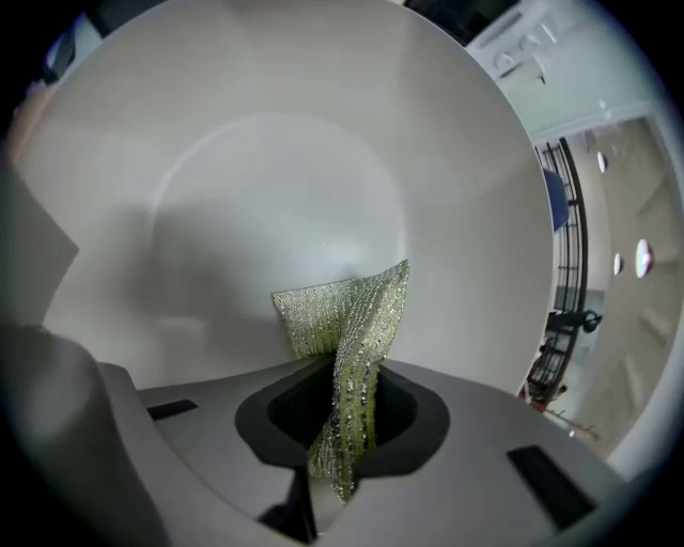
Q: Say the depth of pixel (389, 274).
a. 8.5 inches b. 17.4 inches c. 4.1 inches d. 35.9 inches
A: c
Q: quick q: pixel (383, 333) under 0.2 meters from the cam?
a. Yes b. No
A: a
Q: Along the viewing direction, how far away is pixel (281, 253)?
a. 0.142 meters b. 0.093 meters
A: b
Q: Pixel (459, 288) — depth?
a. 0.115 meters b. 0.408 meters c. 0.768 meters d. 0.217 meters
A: a
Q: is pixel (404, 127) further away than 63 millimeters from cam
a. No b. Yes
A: b
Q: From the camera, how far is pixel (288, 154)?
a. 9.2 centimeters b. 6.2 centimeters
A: a
